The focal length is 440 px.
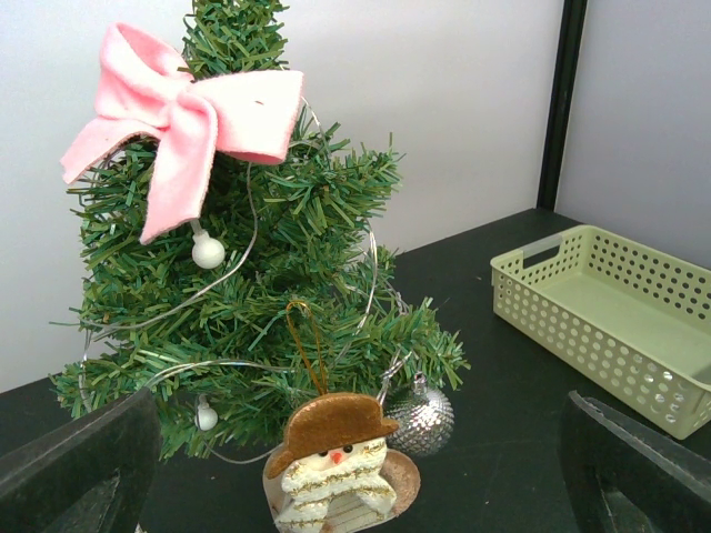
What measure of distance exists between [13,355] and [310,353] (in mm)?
569

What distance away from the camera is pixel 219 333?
0.23 metres

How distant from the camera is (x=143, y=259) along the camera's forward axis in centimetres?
21.2

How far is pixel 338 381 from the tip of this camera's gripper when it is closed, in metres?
0.15

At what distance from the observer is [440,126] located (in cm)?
77.3

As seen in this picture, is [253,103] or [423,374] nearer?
[253,103]

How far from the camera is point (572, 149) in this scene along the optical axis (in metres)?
0.90

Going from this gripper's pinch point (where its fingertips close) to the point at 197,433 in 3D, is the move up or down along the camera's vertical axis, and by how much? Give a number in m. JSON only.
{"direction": "down", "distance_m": 0.080}

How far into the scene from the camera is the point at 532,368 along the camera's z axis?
0.54 metres

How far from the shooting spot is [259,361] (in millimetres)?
242

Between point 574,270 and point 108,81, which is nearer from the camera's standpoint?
point 108,81

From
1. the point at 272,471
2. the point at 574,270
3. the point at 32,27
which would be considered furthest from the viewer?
the point at 574,270

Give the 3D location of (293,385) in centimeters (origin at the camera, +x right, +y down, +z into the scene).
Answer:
(-3.0, 5.6, 21.0)

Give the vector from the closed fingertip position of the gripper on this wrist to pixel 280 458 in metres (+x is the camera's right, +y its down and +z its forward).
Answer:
(-0.035, 0.050, 0.096)

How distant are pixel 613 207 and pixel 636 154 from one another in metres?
0.11

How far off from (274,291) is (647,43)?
2.701 feet

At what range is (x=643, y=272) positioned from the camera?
61.0 centimetres

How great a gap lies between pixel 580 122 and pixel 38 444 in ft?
3.29

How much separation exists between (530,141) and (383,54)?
40.3 cm

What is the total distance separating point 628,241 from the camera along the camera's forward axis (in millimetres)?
619

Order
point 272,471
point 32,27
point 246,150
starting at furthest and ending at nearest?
point 32,27 → point 272,471 → point 246,150

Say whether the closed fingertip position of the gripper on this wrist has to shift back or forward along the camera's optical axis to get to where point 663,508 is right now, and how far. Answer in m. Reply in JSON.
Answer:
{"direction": "back", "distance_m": 0.032}

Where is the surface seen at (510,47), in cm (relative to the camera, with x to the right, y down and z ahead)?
(27.6, -40.1, 77.5)

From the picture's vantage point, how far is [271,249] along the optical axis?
248 mm

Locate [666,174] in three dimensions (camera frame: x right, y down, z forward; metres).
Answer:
(0.547, -0.168, 0.760)

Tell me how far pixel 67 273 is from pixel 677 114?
970 mm

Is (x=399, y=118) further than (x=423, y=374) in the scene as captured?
Yes
